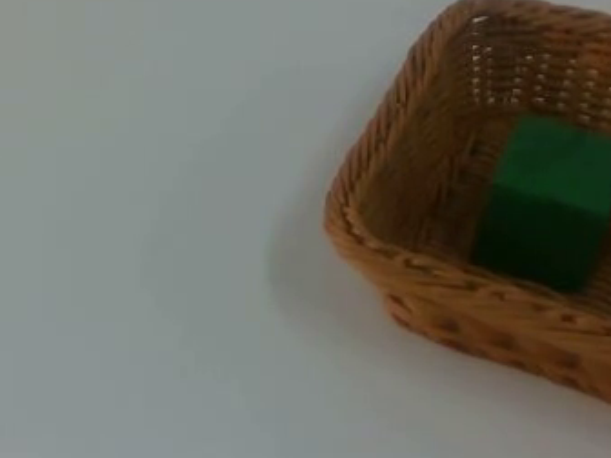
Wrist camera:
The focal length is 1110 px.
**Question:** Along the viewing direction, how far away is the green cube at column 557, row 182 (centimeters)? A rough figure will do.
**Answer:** approximately 46 cm

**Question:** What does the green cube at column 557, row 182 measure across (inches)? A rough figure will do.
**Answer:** approximately 2 in

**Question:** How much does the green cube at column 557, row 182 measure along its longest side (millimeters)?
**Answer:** approximately 68 mm

